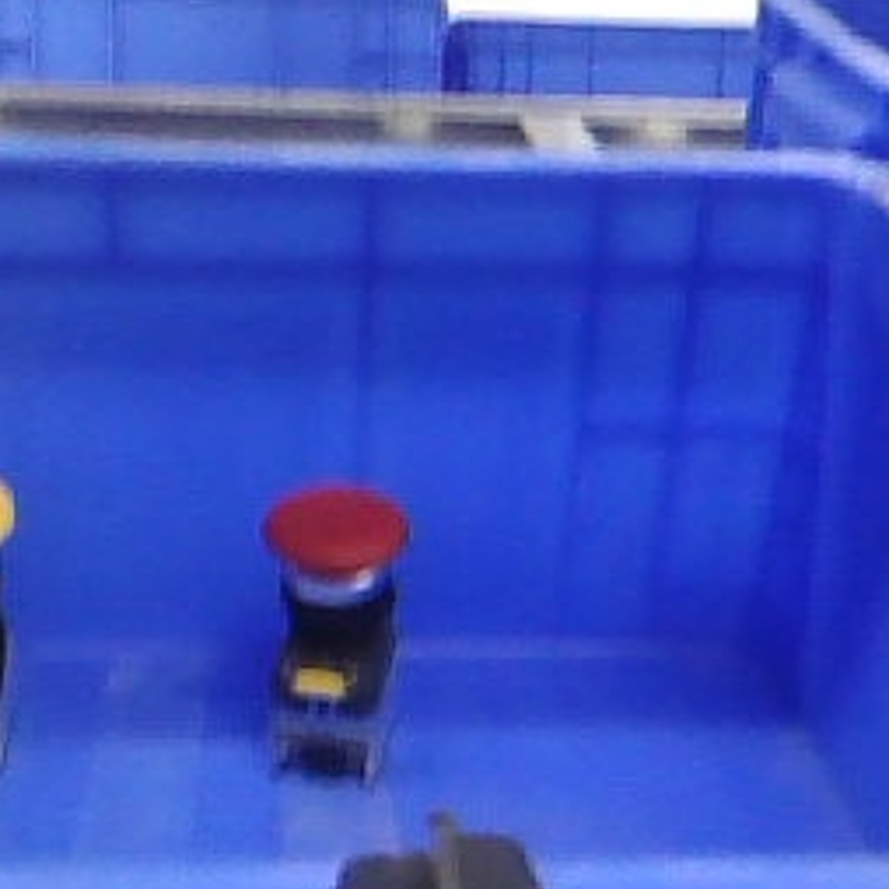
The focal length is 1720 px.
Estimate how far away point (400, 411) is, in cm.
49.4
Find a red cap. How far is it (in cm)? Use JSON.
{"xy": [337, 530], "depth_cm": 45.0}
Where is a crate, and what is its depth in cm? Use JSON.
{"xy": [36, 12], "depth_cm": 143.0}
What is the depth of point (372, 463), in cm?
50.0
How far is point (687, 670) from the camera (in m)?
0.530
